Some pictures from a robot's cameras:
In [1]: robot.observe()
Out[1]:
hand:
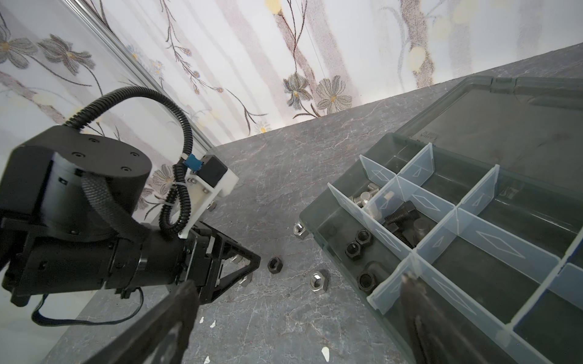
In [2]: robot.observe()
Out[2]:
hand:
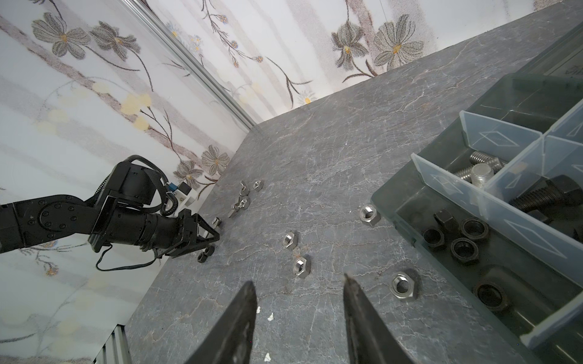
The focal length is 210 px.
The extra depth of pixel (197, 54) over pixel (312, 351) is 46.8 cm.
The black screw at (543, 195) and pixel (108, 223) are 52.8 cm apart.
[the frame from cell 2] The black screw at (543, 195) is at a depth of 16.5 cm.
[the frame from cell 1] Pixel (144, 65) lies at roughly 71.9 cm from the camera.
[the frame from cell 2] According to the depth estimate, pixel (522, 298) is 15.6 cm from the camera.
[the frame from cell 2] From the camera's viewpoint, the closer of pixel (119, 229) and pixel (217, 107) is pixel (119, 229).
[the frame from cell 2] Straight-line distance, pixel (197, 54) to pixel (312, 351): 82.6 cm.
